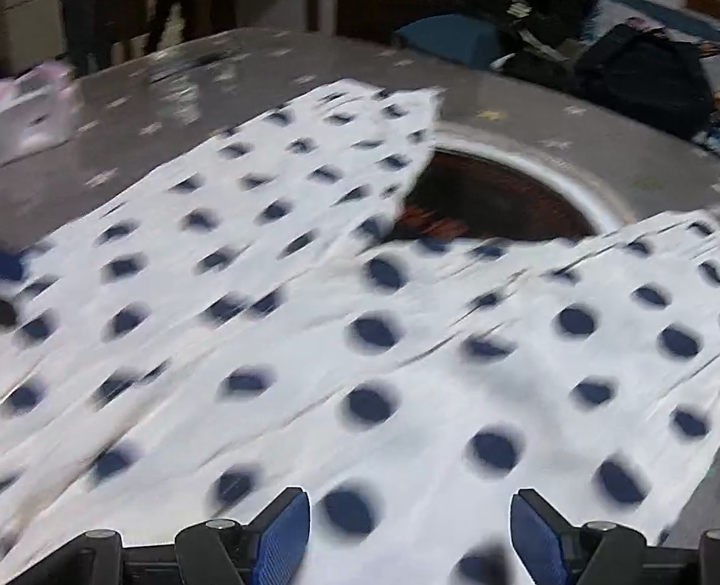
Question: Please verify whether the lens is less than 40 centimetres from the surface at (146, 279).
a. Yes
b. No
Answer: a. Yes

